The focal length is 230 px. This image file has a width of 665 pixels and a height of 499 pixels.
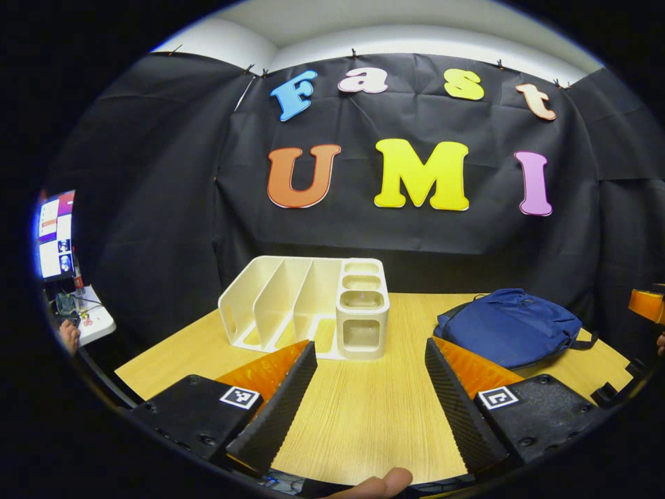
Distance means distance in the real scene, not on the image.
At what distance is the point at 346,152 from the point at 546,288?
3.214 ft

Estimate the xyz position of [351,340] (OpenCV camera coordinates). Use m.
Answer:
(0.031, 0.203, 0.395)

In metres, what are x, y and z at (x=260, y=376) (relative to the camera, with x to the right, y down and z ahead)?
(-0.041, 0.074, 0.092)

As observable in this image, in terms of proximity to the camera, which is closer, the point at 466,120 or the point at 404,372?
the point at 404,372

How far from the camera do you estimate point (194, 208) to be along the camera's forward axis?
79.1cm

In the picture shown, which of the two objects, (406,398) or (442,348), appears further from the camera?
(406,398)

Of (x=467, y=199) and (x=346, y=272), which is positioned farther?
(x=467, y=199)

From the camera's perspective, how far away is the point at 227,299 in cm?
43.1

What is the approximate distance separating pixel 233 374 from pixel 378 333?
1.119ft

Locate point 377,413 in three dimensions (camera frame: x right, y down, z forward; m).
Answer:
(0.052, 0.285, 0.241)

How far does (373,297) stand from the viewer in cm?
41.4

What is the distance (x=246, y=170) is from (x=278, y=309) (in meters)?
0.672

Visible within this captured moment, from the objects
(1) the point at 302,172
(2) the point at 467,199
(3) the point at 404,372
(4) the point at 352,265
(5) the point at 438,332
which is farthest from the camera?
(1) the point at 302,172

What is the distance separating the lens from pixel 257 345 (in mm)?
423

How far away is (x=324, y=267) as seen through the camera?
565 millimetres

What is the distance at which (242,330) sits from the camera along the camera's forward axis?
0.467m

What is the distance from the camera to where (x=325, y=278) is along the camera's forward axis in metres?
0.568

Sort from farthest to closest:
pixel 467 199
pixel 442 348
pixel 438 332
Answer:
pixel 467 199, pixel 438 332, pixel 442 348

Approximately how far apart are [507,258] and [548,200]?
31.0 cm

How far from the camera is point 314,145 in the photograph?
770 millimetres

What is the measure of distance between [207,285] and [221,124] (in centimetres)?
84.4

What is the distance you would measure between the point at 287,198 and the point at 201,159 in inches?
18.77

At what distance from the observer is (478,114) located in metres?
0.543
